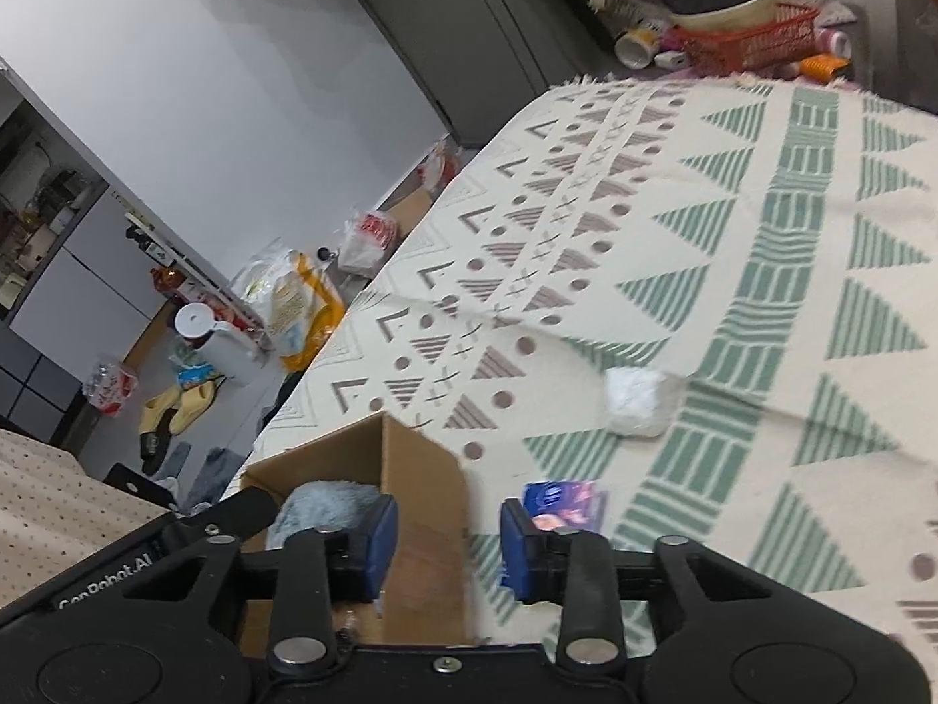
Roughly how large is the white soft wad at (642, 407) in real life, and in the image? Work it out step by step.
True span ≈ 4.4 cm
Edge pixels: (640, 439), (646, 367)
Span in the image = √((646 - 640)² + (439 - 367)²) = 72 px
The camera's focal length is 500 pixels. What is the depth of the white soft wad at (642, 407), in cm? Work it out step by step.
Distance from the camera = focal length × true span / span in the image = 500 × 4.4 / 72 = 30.6 cm
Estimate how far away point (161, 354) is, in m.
2.000
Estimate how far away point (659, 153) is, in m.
0.421
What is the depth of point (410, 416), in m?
0.422
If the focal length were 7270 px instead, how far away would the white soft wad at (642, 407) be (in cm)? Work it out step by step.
Distance from the camera = focal length × true span / span in the image = 7270 × 4.4 / 72 = 444.3 cm
